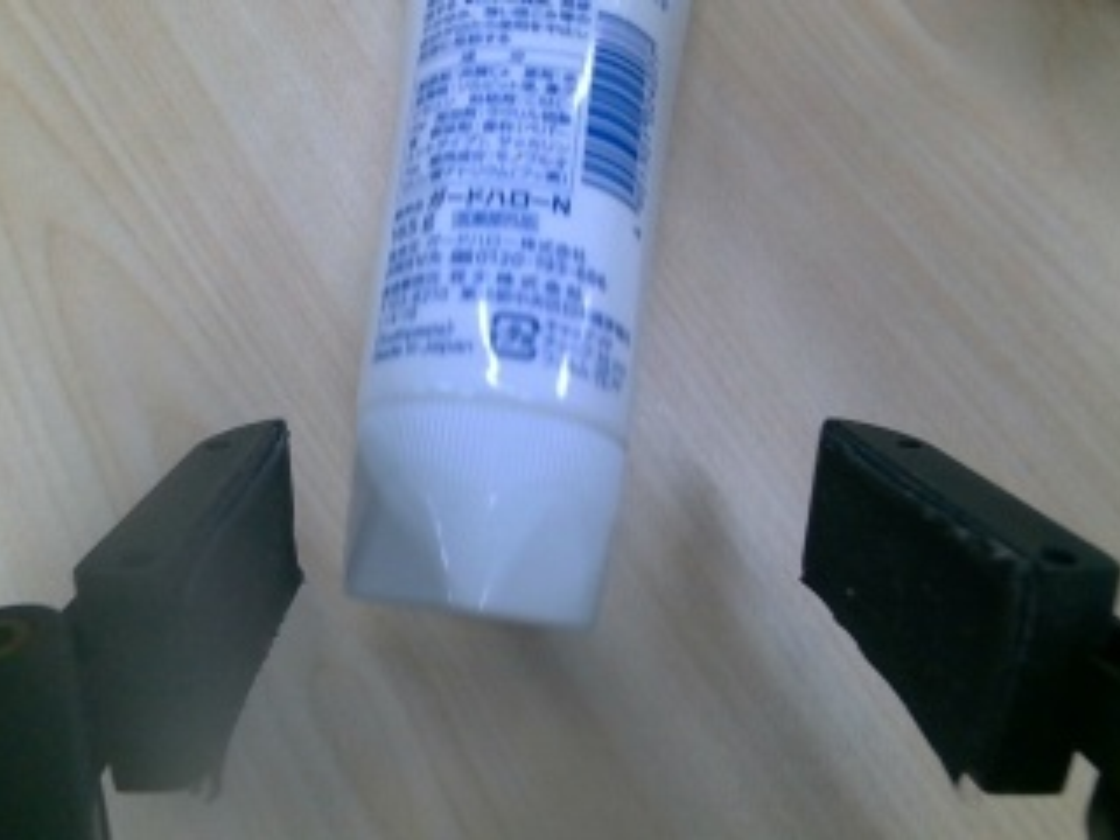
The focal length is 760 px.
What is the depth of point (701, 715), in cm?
12.6
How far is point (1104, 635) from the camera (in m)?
0.065
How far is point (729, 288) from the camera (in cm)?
13.8
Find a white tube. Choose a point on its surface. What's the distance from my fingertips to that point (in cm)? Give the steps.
Where the fingertips would meet: at (542, 463), depth ≈ 11.2 cm
White tube: at (495, 393), depth ≈ 9.5 cm
Forward = object depth − fingertip depth = 9.5 − 11.2 = -1.7 cm
Right of the fingertips ≈ -0.7 cm
Down from the fingertips ≈ -1.0 cm
Distance = √(forward² + right² + down²) = √((-1.7)² + (-0.7)² + (-1.0)²) = 2.1 cm
